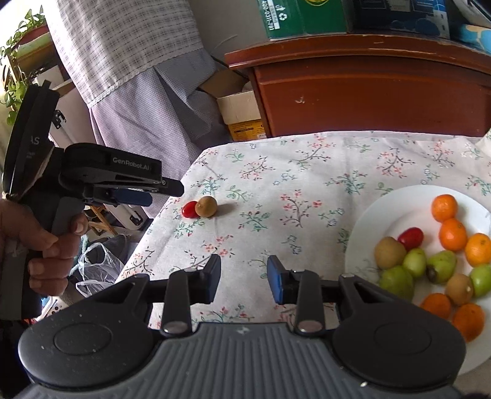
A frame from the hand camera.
### To push the red tomato at (411, 238) toward the cherry tomato at (188, 211), which side of the red tomato at (411, 238) does my hand go on, right or left, from the camera's view?
right

### Making a collage where they overlap and the real depth order is kept, which of the red tomato at (411, 238) or the brown fruit at (207, 207) goes in front?
the red tomato

### If you cut out the brown fruit at (207, 207) and the red tomato at (411, 238) and pasted them in a row reversing their left-to-right order, which would be leftmost, the red tomato at (411, 238) or the brown fruit at (207, 207)?
the red tomato

